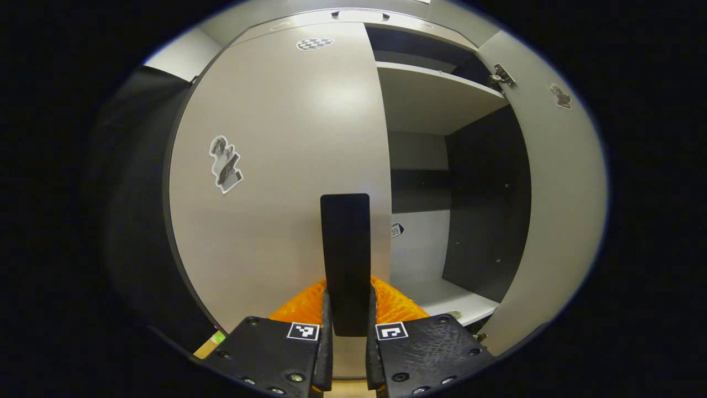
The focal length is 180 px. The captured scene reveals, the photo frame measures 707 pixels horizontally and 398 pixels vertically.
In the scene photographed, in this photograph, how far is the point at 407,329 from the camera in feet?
0.178

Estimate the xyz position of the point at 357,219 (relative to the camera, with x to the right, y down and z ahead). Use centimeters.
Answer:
(0.3, 1.3, 10.4)

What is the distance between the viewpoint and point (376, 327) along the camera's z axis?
0.058m

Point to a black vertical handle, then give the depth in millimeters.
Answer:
[345, 255], 104 millimeters

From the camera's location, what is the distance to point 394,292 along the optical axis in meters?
0.096

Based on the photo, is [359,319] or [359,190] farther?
[359,190]

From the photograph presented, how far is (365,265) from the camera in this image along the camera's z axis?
0.340ft

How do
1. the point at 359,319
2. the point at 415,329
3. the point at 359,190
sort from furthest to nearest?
1. the point at 359,190
2. the point at 359,319
3. the point at 415,329

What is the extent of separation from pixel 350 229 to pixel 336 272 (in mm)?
33

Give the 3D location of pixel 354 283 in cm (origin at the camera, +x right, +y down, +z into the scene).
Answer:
(0.1, 6.1, 10.3)

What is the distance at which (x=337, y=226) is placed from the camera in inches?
4.11

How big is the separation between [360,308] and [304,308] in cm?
4.1

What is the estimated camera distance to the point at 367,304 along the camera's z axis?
10.0 centimetres

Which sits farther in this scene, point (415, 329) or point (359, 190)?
point (359, 190)

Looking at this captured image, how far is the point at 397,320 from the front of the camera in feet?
0.221

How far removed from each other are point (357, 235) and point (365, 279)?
0.113 feet

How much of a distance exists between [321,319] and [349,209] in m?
0.074

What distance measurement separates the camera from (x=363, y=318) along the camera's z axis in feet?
0.329
